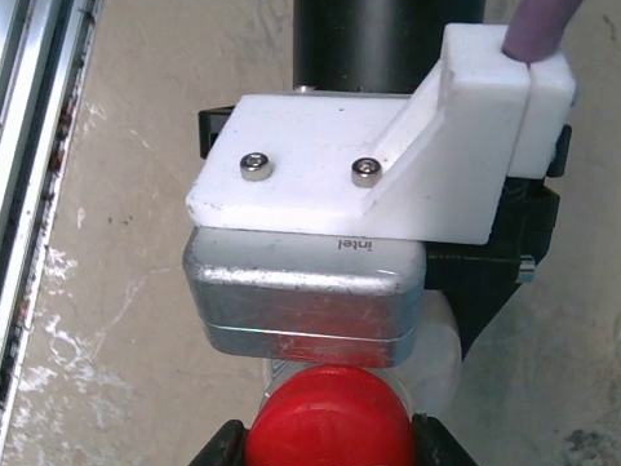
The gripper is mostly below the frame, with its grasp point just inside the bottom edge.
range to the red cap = 8.4 centimeters.
